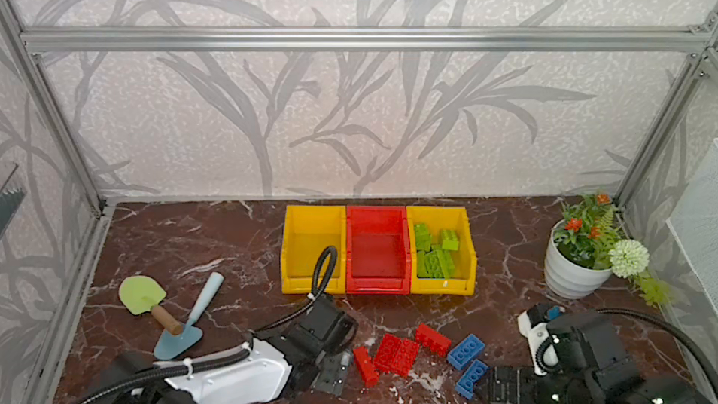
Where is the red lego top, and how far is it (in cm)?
(428, 337), 98.6 cm
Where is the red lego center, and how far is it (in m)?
(395, 354), 0.968 m
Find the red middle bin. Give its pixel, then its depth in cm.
(378, 240), 119.4 cm
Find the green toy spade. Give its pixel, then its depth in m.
(138, 293), 1.074 m
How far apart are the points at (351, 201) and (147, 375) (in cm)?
79.5
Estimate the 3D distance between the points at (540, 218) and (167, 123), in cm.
80.9
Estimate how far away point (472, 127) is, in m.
1.138
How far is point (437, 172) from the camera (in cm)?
122.7
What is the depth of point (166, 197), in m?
1.260
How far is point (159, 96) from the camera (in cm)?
106.9
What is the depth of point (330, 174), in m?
1.222
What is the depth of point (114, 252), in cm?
114.7
